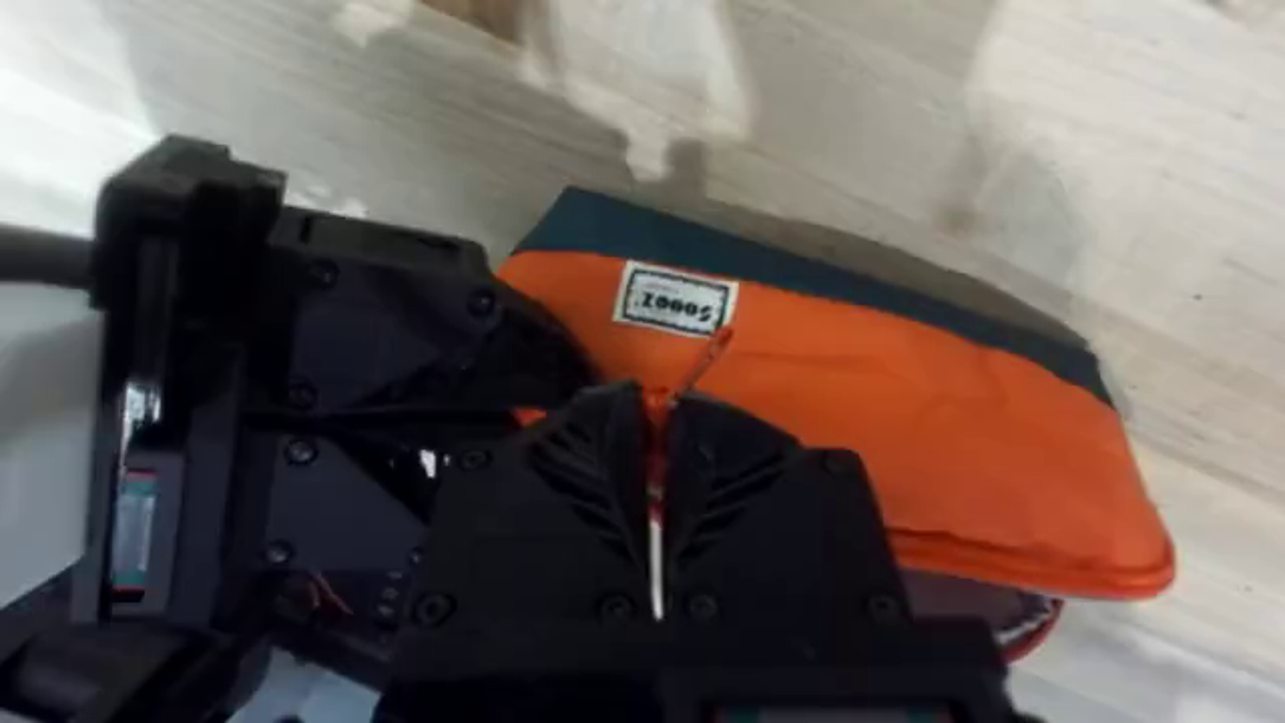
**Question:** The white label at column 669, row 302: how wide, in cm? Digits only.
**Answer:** 1.9

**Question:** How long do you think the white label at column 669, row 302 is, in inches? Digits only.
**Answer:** 1.4

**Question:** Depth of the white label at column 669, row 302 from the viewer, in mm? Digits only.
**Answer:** 234

